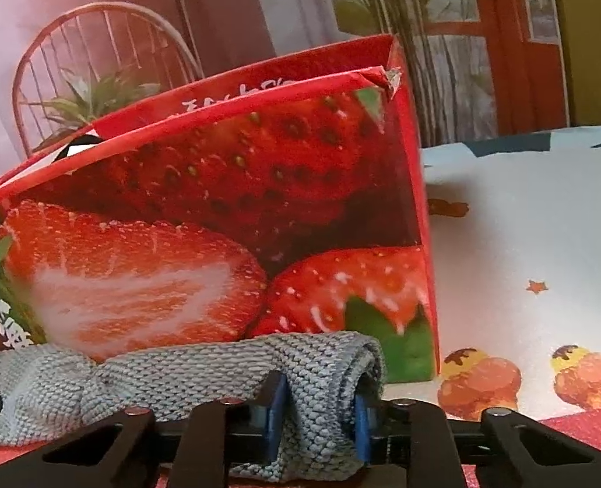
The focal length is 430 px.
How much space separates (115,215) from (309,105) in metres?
0.090

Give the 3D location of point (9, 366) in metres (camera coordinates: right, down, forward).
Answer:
(-0.169, 0.066, 0.203)

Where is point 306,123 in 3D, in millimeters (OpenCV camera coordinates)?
(2, -37, 130)

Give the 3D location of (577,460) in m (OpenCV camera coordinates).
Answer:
(0.051, 0.039, 0.061)

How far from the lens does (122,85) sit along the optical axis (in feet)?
2.052

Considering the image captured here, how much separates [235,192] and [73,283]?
0.103 m

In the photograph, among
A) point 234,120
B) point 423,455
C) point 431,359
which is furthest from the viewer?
point 431,359

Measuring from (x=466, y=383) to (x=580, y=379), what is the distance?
0.051 metres

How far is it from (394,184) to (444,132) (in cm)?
48.8

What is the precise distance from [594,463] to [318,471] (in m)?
0.086

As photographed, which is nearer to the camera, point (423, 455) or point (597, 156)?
point (423, 455)

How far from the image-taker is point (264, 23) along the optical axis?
1.803 ft

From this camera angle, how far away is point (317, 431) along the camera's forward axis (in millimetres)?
116

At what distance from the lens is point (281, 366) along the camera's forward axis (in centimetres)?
12.8

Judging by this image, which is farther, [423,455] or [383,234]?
[383,234]

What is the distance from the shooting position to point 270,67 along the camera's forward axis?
34.2cm

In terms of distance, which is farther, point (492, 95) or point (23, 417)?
point (492, 95)

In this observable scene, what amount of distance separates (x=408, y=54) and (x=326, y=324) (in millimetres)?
481

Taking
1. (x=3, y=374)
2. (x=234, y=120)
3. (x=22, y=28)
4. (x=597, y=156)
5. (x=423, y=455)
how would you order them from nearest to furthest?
(x=423, y=455) → (x=234, y=120) → (x=3, y=374) → (x=597, y=156) → (x=22, y=28)

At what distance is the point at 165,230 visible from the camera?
16.2 cm

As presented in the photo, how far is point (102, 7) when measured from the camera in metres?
0.561

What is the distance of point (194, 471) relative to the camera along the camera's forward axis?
0.065 m

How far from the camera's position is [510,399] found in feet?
0.509
